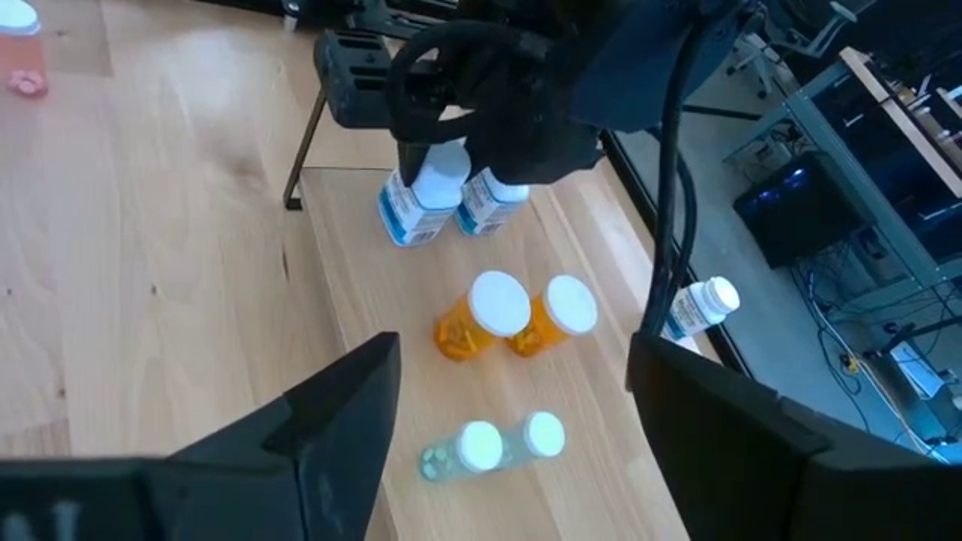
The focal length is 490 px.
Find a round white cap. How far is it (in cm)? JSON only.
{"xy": [568, 299], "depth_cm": 35.2}
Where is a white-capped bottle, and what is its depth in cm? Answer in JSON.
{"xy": [415, 208], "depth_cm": 34.9}
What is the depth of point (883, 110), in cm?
231.2
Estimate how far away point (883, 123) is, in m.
2.311
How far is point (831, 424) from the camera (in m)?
0.064
